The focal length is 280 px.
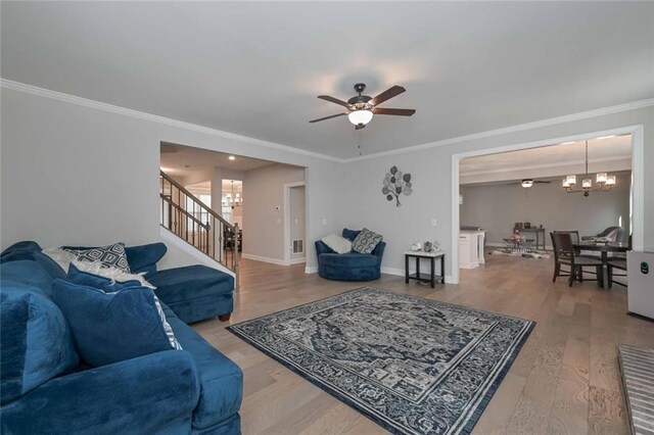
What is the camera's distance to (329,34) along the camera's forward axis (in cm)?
225

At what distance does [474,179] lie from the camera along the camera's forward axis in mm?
9047

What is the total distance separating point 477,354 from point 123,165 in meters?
4.62

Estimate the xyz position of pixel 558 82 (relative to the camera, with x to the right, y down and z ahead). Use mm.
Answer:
(2483, -1452, 3053)

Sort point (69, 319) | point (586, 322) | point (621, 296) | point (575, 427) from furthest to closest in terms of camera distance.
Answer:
1. point (621, 296)
2. point (586, 322)
3. point (575, 427)
4. point (69, 319)

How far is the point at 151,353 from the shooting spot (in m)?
1.33

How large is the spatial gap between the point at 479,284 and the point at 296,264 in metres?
4.20

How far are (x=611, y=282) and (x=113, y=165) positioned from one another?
8146mm

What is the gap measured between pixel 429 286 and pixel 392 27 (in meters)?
4.14

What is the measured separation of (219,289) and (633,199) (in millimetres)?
5410

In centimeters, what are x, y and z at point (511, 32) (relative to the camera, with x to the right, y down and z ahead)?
(145, -145, 223)

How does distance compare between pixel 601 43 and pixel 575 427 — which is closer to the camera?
pixel 575 427

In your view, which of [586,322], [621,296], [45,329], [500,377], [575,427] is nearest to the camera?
[45,329]

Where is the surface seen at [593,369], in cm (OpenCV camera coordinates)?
(218, 124, 233)

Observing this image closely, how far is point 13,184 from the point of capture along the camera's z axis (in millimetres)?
3045

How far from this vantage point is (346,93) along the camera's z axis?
10.8 feet

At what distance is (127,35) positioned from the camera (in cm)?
225

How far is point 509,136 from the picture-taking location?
4.61m

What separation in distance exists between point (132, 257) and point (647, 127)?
663 cm

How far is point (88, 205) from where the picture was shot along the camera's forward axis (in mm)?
3496

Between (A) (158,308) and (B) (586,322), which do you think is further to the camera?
(B) (586,322)

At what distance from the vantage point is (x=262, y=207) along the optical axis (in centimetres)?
814

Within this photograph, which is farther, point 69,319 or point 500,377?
point 500,377
